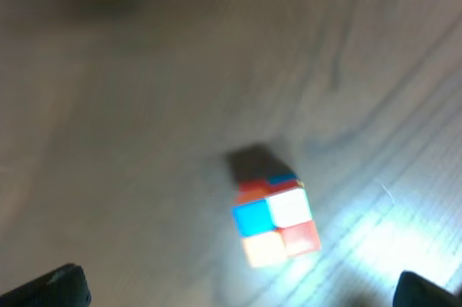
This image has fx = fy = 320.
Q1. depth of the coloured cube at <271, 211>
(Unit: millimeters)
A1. 226 millimeters.

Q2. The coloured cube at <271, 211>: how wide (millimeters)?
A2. 52 millimeters.

